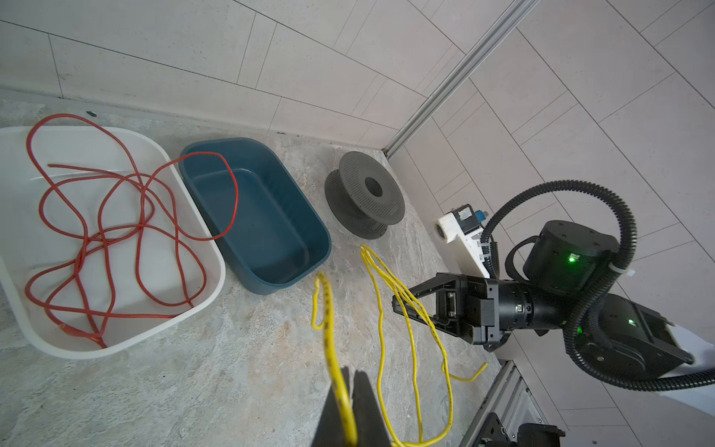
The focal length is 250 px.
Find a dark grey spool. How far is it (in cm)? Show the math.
Pixel: (363, 194)
Edges: (339, 165), (387, 226)
Span in pixels = sqrt((387 - 339)**2 + (226 - 165)**2) = 78 px
Physical span ~ 16.6 cm
Distance = focal length * physical span / span in pixels = 250 * 16.6 / 78 = 53.2 cm
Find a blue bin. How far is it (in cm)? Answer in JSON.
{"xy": [276, 246], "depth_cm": 44.4}
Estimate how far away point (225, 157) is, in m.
0.43
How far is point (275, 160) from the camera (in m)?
0.46
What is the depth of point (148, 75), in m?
0.40
